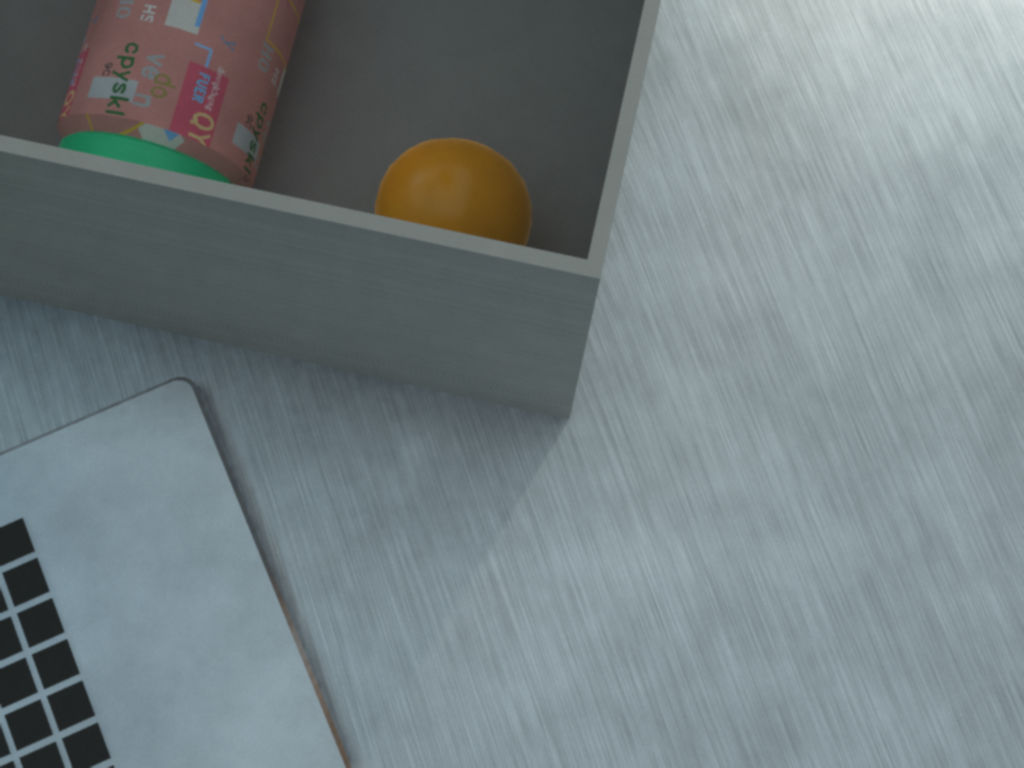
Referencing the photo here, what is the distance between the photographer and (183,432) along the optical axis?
55.0 centimetres

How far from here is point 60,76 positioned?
0.60 meters

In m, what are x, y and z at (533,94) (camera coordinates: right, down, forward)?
(0.010, -0.139, 0.592)

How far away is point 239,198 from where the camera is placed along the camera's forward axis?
35.3 centimetres

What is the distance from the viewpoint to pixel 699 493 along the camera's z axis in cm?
55.5

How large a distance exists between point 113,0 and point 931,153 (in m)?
0.38

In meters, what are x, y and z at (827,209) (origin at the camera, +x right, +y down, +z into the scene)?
(0.149, -0.082, 0.582)

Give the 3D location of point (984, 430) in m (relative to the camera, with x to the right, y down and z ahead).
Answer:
(0.214, 0.021, 0.560)

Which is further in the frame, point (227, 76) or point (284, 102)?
point (284, 102)

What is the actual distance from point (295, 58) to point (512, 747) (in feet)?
1.11

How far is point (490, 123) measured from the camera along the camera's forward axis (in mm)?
589

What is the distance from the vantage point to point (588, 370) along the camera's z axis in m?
0.57

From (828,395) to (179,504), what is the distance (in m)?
0.29

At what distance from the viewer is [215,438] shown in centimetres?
55.0

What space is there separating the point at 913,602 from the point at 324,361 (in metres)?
0.28

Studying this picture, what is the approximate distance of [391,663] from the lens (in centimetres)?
54.0

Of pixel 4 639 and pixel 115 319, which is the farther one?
pixel 115 319

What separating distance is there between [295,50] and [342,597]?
0.26 meters

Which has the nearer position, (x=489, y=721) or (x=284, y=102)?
(x=489, y=721)

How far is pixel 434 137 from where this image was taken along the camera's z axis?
1.929 feet

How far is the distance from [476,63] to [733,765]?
34.4 centimetres
